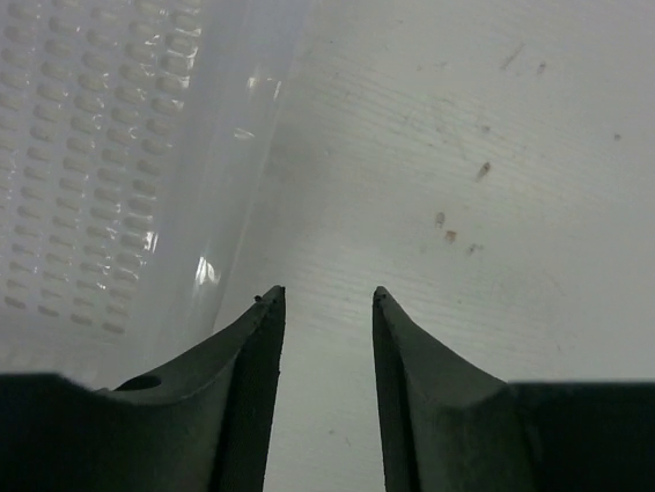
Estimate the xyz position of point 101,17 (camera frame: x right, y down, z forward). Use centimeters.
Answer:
(-9.5, -9.5, 19.1)

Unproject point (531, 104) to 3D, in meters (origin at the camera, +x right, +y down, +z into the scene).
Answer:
(0.098, -0.068, 0.210)

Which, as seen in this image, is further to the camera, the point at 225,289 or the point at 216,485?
the point at 225,289

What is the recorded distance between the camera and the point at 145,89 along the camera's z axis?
20.0cm

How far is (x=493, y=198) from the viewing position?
8.75 inches

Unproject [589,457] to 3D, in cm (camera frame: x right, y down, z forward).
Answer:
(1.8, 1.5, 3.0)

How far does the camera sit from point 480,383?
76 mm

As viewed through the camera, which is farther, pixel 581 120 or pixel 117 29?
pixel 581 120

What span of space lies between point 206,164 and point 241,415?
0.14m

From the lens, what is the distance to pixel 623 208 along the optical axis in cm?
22.6

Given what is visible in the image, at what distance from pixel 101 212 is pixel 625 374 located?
298mm

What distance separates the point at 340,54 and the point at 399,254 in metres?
0.10

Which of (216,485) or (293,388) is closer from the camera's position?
(216,485)

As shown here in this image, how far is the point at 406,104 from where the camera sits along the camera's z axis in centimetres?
20.8

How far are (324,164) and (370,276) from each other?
6.1cm

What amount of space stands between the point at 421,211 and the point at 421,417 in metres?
0.17

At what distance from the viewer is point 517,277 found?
0.23 meters

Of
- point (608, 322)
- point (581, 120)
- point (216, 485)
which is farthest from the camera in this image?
point (608, 322)

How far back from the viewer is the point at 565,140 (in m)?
0.21

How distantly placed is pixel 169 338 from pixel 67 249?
65 millimetres

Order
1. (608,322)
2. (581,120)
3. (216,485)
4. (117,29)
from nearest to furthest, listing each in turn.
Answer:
(216,485) < (117,29) < (581,120) < (608,322)

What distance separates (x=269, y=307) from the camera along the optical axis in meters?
0.13

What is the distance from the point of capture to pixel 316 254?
228mm
